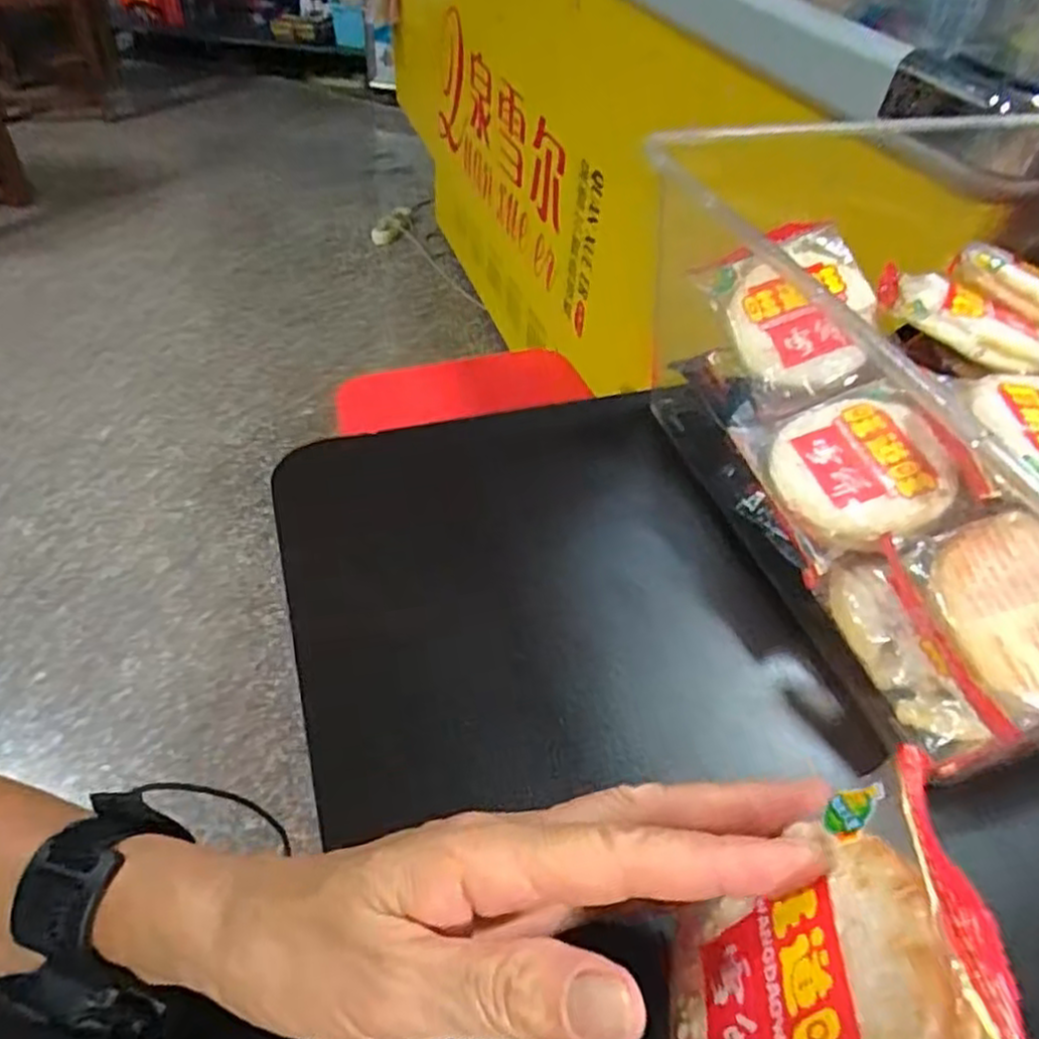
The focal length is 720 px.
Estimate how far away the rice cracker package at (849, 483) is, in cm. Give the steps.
Edge pixels: (791, 541), (980, 457)
Physical span: about 9.6 cm
Span in the image = sqrt((980 - 791)^2 + (541 - 457)^2) = 207 px
Distance = focal length * physical span / span in the image = 720 * 9.6 / 207 = 33.4 cm
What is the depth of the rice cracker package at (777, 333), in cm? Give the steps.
Edge pixels: (683, 376), (864, 274)
Physical span: about 10.9 cm
Span in the image = sqrt((864 - 683)^2 + (376 - 274)^2) = 208 px
Distance = focal length * physical span / span in the image = 720 * 10.9 / 208 = 37.7 cm
